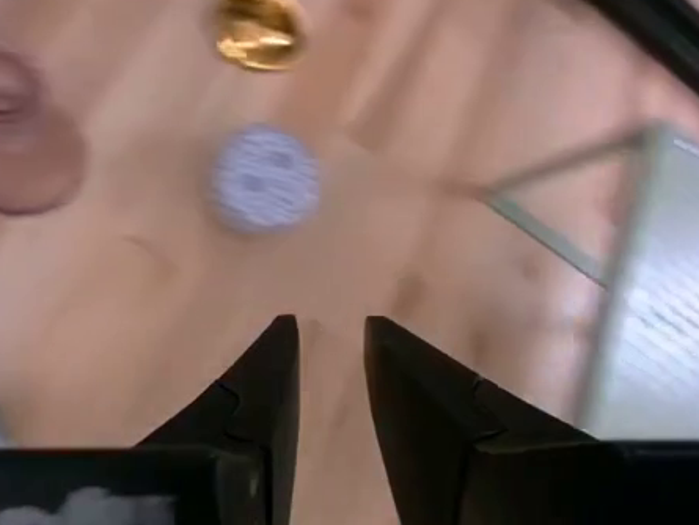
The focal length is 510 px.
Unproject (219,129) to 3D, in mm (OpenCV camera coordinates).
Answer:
(-83, -84, 314)

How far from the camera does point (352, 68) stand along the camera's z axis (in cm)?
36.7

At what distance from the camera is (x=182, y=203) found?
0.973 ft

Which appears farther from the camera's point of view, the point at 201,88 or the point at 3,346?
the point at 201,88

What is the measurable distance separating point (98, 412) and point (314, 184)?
0.569 feet

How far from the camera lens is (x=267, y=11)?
0.341 metres

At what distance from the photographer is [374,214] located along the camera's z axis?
0.355 metres

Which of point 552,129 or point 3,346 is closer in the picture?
point 3,346

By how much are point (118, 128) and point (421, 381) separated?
0.273m

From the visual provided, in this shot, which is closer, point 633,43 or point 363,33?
point 363,33

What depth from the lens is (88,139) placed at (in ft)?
0.911

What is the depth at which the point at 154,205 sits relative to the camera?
28.9cm

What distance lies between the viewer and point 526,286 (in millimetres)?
405

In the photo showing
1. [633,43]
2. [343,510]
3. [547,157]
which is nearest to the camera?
[343,510]

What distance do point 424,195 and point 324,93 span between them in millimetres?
103

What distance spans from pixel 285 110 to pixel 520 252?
0.211 m

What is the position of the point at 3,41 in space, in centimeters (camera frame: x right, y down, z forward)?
(-19.6, -12.5, 26.4)

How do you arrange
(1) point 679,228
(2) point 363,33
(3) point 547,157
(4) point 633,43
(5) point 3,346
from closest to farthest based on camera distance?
1. (5) point 3,346
2. (1) point 679,228
3. (2) point 363,33
4. (3) point 547,157
5. (4) point 633,43

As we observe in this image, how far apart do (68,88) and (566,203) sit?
0.380 m

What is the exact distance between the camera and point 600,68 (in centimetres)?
48.6

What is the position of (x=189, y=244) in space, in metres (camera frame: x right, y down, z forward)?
(-0.096, -0.011, 0.295)

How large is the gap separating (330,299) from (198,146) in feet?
0.418

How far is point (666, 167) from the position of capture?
0.281 metres
